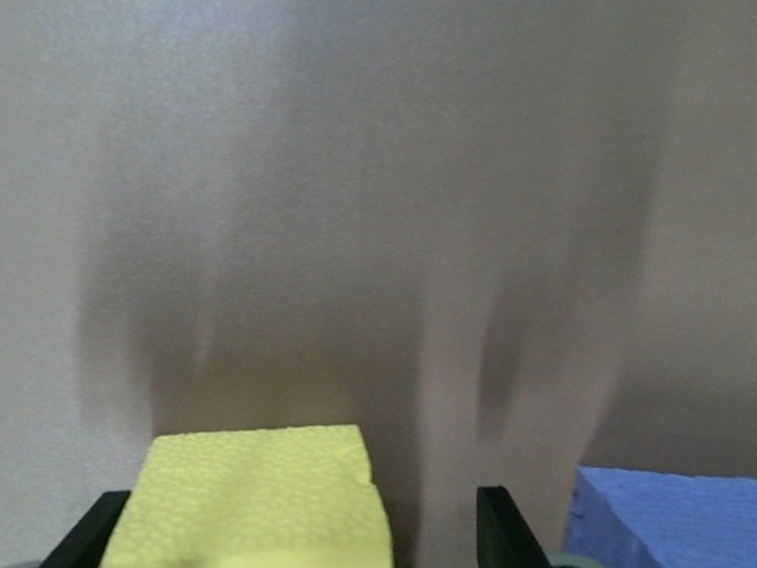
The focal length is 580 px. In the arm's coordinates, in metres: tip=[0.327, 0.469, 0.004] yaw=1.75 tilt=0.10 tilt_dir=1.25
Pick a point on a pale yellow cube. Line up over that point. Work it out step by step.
Pale yellow cube: at (254, 531)
Going straight down, the gripper lands at: (306, 495)
Gap right in the picture ≈ -0.011 m
Gap up in the picture ≈ 0.015 m, ignoring height (the point only appears below the landing spot because of the viewpoint)
Picture right, in the arm's axes = (cos(yaw), sin(yaw)) = (cos(1.75), sin(1.75)) = (-0.178, 0.984)
Picture up, in the arm's axes = (-sin(yaw), cos(yaw)) = (-0.984, -0.178)
Move = gap right × picture right + gap up × picture up = -0.011 × (-0.178, 0.984) + 0.015 × (-0.984, -0.178) = (-0.013, -0.013) m
New position = tip + move = (0.327, 0.469) + (-0.013, -0.013) = (0.314, 0.456) m
Distance to move = √((-0.013)² + (-0.013)²) = 0.018 m
Lined up before the move (within 0.02 m)? 0.018 < 0.02, so yes
